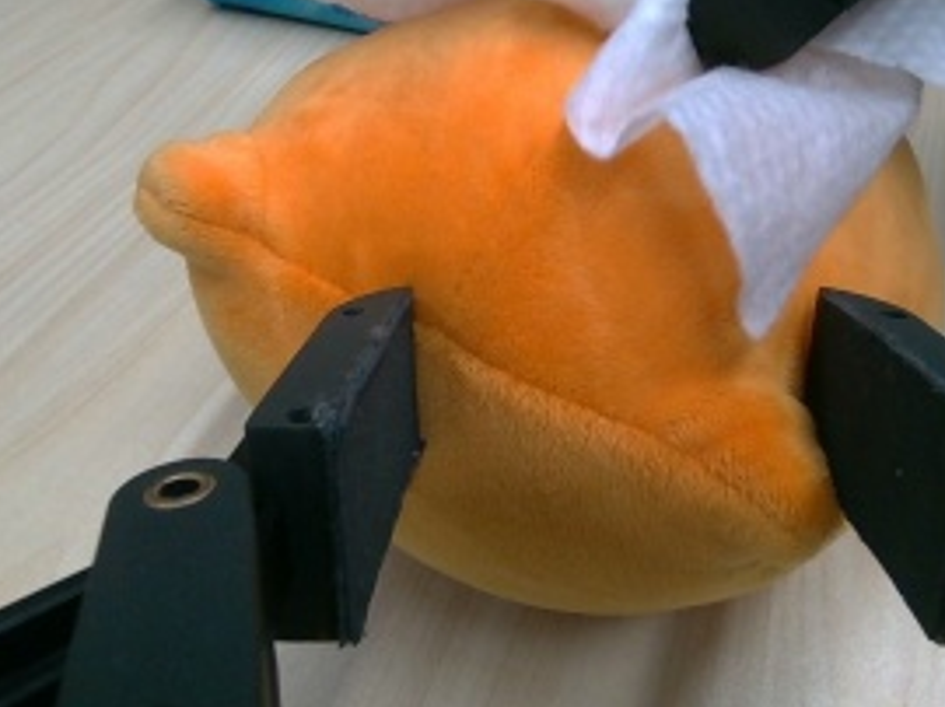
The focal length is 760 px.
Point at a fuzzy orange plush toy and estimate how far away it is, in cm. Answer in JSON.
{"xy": [621, 495], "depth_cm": 8.5}
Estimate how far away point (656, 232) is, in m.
0.084
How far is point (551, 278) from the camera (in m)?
0.086
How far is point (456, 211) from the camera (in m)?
0.089
